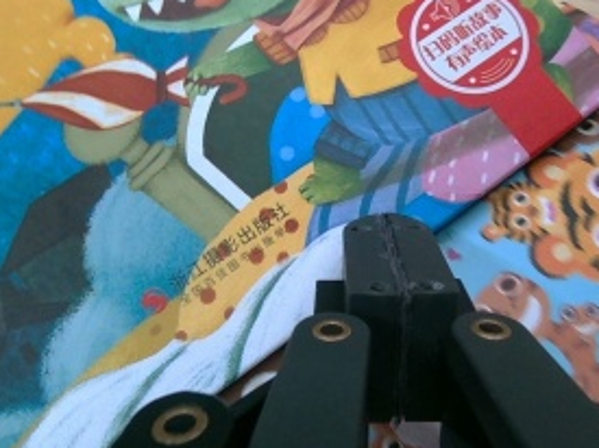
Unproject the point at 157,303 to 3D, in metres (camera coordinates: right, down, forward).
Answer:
(-0.034, 0.019, 0.117)

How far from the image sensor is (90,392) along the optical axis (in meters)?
0.107

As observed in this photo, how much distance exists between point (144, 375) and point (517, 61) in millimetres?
118

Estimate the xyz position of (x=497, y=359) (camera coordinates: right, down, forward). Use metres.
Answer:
(0.026, 0.018, 0.060)

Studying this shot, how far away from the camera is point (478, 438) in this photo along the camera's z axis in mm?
62

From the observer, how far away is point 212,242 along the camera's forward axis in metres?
0.120

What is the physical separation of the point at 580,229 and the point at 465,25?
6.4 cm

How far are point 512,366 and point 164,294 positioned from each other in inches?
3.31

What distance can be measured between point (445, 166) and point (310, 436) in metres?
0.085

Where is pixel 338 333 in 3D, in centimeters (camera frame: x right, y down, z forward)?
(0.6, 1.6, 6.9)

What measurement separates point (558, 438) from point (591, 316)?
2.30 inches

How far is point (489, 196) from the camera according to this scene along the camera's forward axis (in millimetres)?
116

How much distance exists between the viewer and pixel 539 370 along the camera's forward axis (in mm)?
58

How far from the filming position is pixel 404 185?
0.118m

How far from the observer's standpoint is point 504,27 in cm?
12.5

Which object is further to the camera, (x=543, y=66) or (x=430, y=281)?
(x=543, y=66)

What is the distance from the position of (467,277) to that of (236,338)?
0.177 ft

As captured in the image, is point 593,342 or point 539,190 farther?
point 539,190

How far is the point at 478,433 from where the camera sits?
0.062 m

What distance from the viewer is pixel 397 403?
0.075 m

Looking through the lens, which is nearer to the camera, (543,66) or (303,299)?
(303,299)
